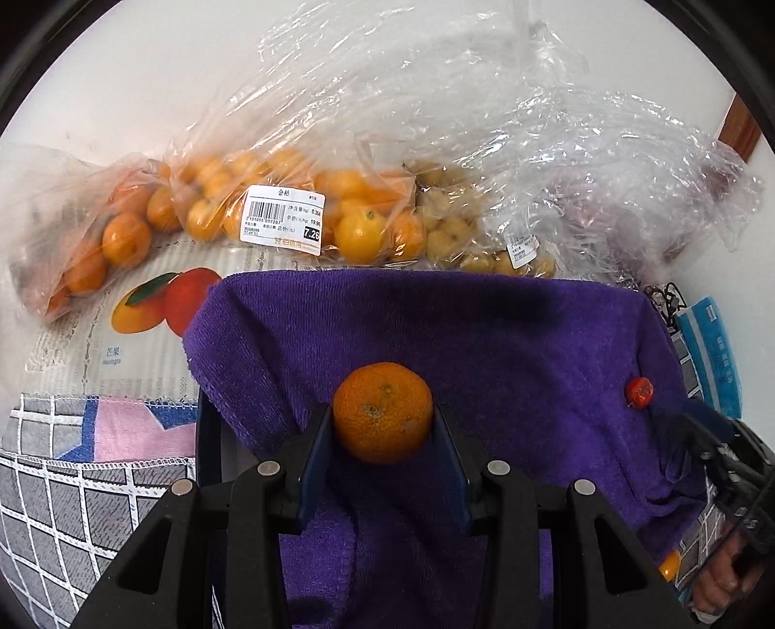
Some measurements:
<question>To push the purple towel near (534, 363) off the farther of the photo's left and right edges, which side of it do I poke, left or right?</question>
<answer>Right.</answer>
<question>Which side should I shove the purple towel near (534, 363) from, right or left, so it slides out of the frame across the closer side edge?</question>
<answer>Left.</answer>
